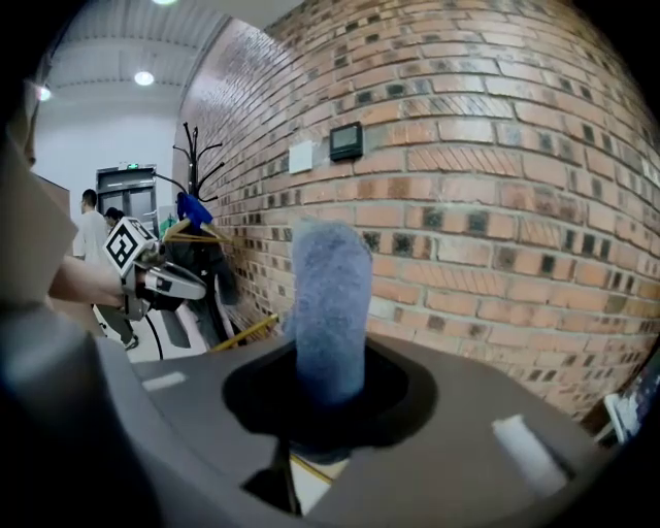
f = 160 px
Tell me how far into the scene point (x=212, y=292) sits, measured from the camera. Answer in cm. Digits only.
75.0
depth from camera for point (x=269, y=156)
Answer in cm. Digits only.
49.3
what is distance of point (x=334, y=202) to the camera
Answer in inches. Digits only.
15.7
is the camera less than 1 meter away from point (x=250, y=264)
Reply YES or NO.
YES
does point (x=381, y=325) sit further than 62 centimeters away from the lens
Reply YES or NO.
NO
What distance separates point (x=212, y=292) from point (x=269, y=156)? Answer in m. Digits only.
0.766
